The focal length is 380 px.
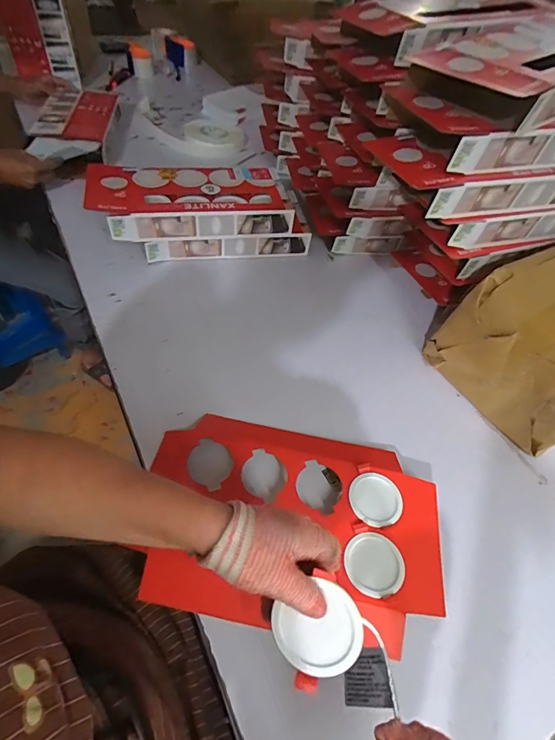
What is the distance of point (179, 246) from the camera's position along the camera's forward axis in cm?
79.3

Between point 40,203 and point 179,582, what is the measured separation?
0.937 meters

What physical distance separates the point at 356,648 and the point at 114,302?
0.683 m

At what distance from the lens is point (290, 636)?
1.011 ft

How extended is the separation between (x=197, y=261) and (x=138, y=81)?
3.713ft

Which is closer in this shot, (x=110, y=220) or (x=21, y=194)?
(x=110, y=220)

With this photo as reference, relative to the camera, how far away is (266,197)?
79.8 centimetres

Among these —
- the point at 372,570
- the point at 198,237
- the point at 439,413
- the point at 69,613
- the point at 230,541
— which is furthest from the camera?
the point at 198,237

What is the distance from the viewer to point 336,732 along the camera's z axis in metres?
0.394

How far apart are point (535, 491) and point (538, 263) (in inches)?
13.83

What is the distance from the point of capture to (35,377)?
5.104 feet

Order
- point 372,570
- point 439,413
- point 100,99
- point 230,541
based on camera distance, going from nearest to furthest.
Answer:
point 230,541, point 372,570, point 439,413, point 100,99

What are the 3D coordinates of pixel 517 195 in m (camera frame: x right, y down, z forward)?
(0.377, -0.274, 0.599)

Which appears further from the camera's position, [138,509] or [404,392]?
[404,392]

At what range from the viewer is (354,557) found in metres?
0.470

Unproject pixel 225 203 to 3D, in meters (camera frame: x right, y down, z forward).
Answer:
(-0.102, -0.329, 0.753)

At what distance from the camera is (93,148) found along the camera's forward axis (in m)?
1.036

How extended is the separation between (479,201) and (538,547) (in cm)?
51.6

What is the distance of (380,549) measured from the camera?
1.563ft

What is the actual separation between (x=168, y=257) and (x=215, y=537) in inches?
26.33

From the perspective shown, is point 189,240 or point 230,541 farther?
point 189,240

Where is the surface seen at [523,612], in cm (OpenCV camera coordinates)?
(31.3, 30.8, 48.4)

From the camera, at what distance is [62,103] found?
1133mm
